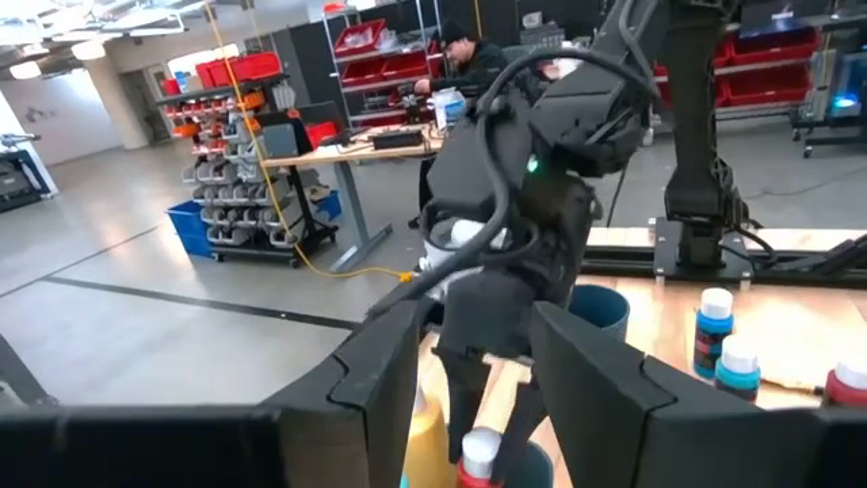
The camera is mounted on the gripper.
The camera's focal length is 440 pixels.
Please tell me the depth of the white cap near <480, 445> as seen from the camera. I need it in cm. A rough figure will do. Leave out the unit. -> 29
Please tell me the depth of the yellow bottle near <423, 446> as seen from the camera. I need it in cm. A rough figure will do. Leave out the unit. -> 32
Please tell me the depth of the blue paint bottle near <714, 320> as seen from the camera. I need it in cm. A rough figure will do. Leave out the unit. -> 45
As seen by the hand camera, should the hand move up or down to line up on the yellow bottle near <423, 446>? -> down
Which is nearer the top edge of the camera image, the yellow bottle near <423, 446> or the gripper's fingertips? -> the gripper's fingertips
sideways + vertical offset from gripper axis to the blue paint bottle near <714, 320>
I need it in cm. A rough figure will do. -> right 27, down 17
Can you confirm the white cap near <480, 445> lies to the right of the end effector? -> yes
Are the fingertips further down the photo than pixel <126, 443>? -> no
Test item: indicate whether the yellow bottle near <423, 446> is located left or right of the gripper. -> left
